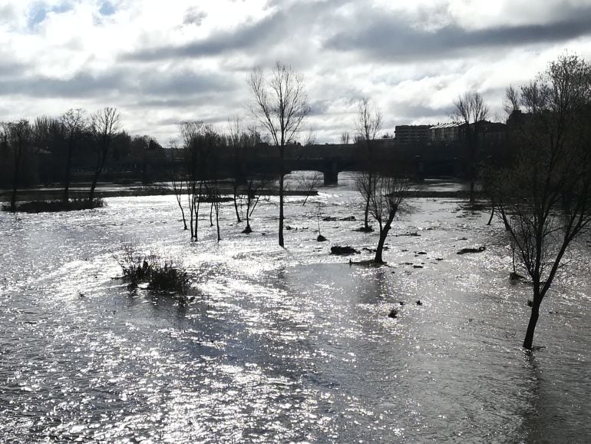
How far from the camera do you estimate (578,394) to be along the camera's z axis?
15086 millimetres

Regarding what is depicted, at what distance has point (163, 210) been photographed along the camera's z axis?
78125 mm

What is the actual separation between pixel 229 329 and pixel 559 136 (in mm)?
12918

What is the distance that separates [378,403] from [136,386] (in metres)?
6.59

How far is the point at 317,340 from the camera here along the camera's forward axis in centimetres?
1917

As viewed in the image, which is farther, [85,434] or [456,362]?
[456,362]

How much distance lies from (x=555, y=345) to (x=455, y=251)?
69.6ft

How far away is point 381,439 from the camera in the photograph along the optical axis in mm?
12359

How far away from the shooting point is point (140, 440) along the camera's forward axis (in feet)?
39.5

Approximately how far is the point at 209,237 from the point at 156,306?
84.2ft

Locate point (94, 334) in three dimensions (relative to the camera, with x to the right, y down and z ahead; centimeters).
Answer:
(-714, 400, 1945)

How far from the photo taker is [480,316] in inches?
899

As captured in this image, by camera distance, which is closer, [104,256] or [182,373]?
[182,373]

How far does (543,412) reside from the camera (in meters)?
14.0

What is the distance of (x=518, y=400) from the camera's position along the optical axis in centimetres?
1466

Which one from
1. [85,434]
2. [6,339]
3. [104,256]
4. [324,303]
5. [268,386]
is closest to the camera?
[85,434]

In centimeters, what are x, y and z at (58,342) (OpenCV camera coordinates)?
(-798, 407, 1842)

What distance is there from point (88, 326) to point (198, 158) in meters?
39.1

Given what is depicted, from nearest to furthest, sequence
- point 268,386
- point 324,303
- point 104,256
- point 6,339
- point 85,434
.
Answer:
point 85,434 < point 268,386 < point 6,339 < point 324,303 < point 104,256

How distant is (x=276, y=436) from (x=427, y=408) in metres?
4.19

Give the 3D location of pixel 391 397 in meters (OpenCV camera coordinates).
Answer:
(2.59, 4.72, 14.70)

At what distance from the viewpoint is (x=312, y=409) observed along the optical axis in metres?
13.8

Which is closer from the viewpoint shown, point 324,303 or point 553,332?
point 553,332
